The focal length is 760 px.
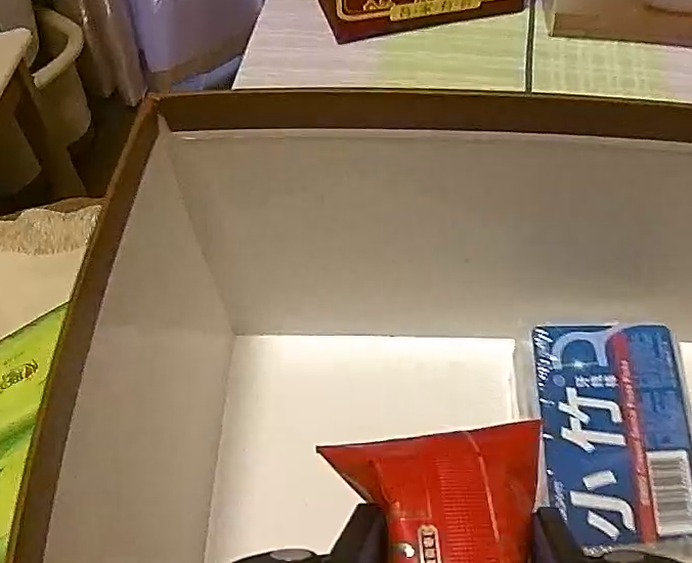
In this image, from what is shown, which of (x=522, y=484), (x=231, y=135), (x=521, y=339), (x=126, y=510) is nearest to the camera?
(x=522, y=484)

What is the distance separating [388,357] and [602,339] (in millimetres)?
79

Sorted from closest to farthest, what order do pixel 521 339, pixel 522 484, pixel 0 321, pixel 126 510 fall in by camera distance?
pixel 522 484, pixel 126 510, pixel 521 339, pixel 0 321

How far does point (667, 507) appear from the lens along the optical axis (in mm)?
205

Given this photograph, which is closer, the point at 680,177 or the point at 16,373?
the point at 680,177

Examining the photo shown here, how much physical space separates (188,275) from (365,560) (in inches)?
5.18

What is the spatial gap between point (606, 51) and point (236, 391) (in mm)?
262

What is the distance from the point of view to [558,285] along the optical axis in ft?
0.804

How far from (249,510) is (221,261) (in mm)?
84

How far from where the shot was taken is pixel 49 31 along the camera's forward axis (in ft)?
4.506

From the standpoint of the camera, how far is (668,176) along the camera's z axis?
19.9cm

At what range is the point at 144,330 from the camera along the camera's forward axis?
19.7 centimetres

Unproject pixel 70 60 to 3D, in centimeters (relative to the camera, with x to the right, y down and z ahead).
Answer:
(-52.1, -41.0, 131.8)

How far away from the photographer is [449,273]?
247 millimetres

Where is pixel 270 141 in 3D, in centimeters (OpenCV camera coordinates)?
(-2.1, -3.8, 20.4)

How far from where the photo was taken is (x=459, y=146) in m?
0.200

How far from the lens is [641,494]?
209 millimetres

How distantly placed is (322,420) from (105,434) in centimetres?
10.9

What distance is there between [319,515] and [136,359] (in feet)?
0.301

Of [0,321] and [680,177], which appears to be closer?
[680,177]

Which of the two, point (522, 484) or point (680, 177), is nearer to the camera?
point (522, 484)

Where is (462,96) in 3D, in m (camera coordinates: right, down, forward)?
(0.029, -0.048, 0.190)

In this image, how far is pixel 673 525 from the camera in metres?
0.202
